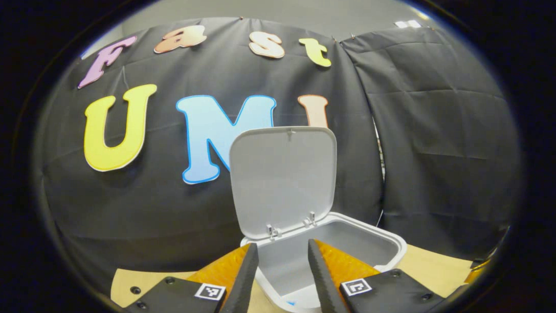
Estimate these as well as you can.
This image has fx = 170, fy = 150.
Work out how far the spot at (378, 65) is from the camera's viewpoint. Use m. A rough figure will do. Format: JSON
Answer: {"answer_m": 0.58}
Depth to the spot at (249, 258), please. Use m. A rough figure will do. Format: JSON
Answer: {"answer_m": 0.11}
Going by depth from the camera, is the spot at (349, 259) the nearer one relative to the spot at (223, 64)? Format: JSON
Answer: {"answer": true}
How far does the spot at (336, 282) lie from the point of view of this shot? Use m. A rough figure will do. Format: JSON
Answer: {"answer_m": 0.07}
